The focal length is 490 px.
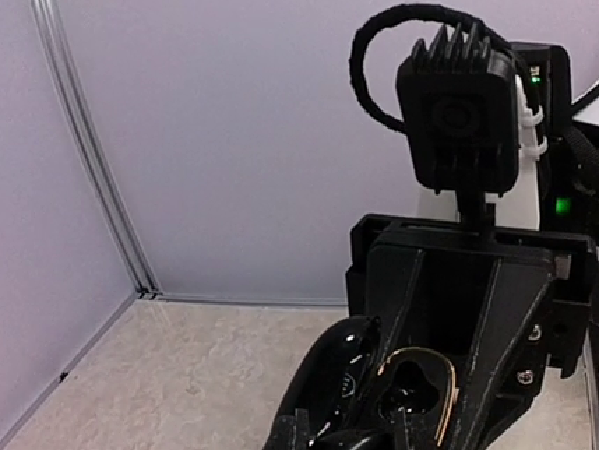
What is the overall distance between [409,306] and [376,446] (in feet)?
0.230

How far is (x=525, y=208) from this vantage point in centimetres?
17.7

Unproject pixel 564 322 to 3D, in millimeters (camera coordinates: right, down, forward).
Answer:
(101, 39, 169)

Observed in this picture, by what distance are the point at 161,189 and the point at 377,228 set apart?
649 mm

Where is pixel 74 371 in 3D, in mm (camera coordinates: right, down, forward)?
(-349, 228, 691)

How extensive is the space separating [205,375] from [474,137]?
0.562 metres

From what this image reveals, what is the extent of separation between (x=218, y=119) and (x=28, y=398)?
20.47 inches

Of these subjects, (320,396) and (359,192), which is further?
(359,192)

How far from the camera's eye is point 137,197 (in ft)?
2.721

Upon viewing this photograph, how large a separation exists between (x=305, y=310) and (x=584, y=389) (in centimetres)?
39.2

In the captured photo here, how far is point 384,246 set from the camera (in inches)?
7.13

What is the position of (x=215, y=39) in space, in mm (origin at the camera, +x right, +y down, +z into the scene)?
(-117, -249, 634)

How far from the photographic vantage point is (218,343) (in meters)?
0.681

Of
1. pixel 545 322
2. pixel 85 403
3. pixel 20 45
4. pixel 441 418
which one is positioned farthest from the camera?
pixel 20 45

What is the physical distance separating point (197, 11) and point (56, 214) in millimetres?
393

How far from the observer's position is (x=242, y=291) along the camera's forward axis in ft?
2.768

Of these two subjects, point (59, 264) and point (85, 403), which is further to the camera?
point (59, 264)

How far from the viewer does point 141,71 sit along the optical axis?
0.699 m

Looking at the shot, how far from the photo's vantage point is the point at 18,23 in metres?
0.654

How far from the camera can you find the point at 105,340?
0.752 metres

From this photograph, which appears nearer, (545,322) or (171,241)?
(545,322)

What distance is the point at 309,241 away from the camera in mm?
741

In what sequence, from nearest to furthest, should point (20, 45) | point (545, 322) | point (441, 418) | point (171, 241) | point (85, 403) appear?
point (441, 418)
point (545, 322)
point (85, 403)
point (20, 45)
point (171, 241)
